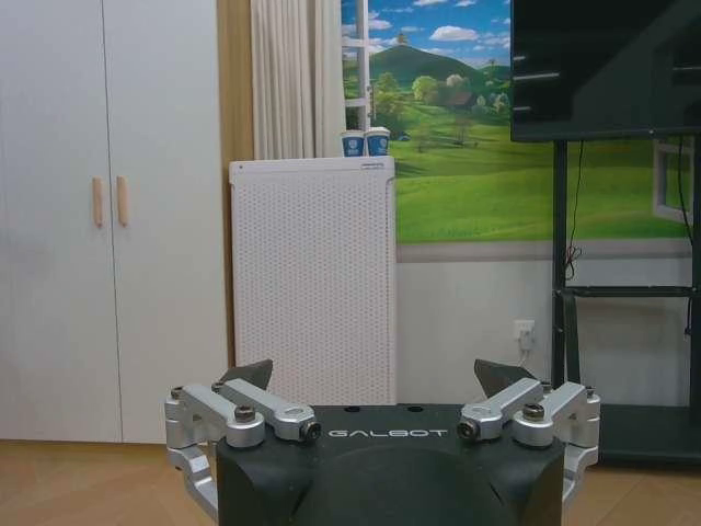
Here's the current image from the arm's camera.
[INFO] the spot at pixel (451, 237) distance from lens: 187 centimeters.
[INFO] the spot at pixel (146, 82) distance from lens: 145 centimeters.
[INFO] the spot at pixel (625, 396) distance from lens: 183 centimeters.
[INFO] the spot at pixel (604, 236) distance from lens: 179 centimeters.
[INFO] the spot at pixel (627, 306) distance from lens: 180 centimeters.
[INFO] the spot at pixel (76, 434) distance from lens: 156 centimeters.
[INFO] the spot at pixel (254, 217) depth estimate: 146 centimeters.
